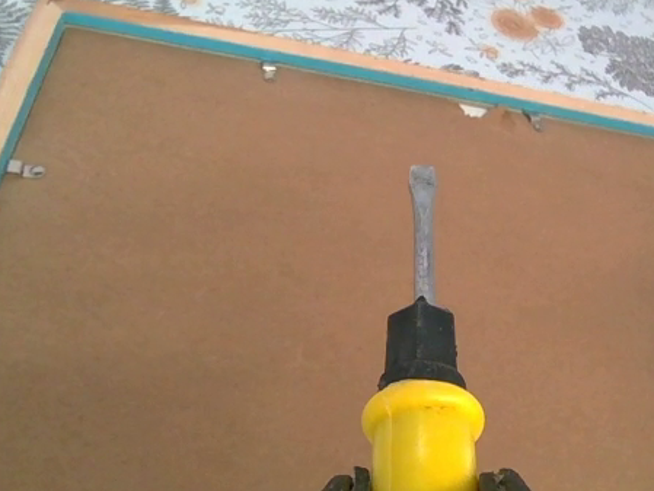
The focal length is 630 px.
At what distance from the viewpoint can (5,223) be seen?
1.006 ft

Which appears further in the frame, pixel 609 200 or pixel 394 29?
pixel 394 29

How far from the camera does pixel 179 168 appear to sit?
0.344 metres

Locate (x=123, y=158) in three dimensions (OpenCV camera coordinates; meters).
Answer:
(-0.103, -0.044, 0.342)

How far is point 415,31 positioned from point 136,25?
0.642ft

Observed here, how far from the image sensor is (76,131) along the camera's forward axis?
347mm

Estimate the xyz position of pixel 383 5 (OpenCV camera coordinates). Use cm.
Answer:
(4.5, -18.1, 48.4)

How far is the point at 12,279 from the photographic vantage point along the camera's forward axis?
29.1cm

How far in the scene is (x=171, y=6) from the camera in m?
0.430

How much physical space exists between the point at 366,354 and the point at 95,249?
134 mm

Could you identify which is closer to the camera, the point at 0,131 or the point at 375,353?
the point at 375,353

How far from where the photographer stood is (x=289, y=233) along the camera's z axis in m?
0.330

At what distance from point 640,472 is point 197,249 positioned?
23.7cm

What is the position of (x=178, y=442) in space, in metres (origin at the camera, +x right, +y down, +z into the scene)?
(-0.059, 0.079, 0.260)

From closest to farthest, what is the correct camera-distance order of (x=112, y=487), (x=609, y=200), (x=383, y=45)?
(x=112, y=487)
(x=609, y=200)
(x=383, y=45)

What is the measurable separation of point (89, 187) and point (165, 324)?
8.6 centimetres

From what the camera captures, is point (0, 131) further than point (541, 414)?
Yes

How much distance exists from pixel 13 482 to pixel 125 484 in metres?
0.038

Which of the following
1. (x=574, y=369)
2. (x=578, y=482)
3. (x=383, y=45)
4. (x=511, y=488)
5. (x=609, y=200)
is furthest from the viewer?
(x=383, y=45)

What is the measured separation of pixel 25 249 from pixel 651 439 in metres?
0.307

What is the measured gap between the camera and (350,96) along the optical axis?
402mm

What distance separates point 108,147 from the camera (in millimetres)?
345

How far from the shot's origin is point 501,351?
0.302 meters
